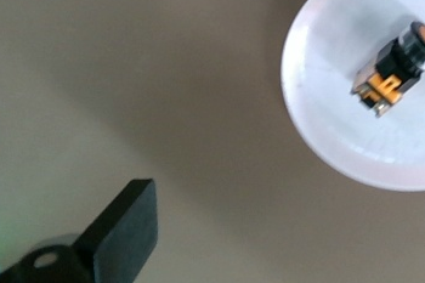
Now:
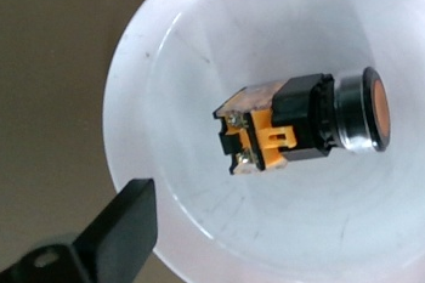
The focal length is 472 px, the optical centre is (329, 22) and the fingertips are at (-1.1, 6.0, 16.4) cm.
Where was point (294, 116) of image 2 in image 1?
[391, 69]
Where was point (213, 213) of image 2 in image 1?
[385, 147]
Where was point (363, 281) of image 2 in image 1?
out of view
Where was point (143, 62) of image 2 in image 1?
[299, 90]
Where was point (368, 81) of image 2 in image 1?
[416, 30]
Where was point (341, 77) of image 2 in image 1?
[402, 35]
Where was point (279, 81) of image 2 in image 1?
[374, 58]
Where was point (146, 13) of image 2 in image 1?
[286, 66]
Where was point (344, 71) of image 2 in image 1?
[402, 31]
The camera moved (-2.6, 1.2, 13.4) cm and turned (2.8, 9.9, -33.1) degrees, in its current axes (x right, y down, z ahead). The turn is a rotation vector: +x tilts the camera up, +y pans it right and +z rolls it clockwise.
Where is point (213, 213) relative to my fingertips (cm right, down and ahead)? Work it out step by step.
In image 1: (385, 147)
Lens distortion: small
Without the rotation = (385, 147) rotated by (-2.8, -9.9, 33.1) degrees = (222, 159)
Shift in y = 159 - 213 = -54 px
Pixels from centre = 159 - 22 = 137 px
Depth = (focal length * move down - pixels from centre * move ahead) / shift = (472 * 1.2 - 137 * 13.4) / (-54) = (566.4 - 1835.8) / (-54) = -1269.4 / (-54) = 23.5 cm
Right of the camera: about -5.9 cm
Down from the camera: about 9.6 cm
From the fingertips = (right, down, depth) - fingertips = (-5.9, 9.6, 23.5) - (-1.1, 6.0, 16.4) = (-4.8, 3.6, 7.1) cm
Between the fingers? no
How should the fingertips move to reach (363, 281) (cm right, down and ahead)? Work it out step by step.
In image 1: out of view, so can't triangulate
Depth: about 22.7 cm
Right of the camera: about 1.7 cm
Down from the camera: about 12.6 cm
From the fingertips = (right, down, depth) - fingertips = (1.7, 12.6, 22.7) - (-1.1, 6.0, 16.4) = (2.8, 6.6, 6.3) cm
Between the fingers? no
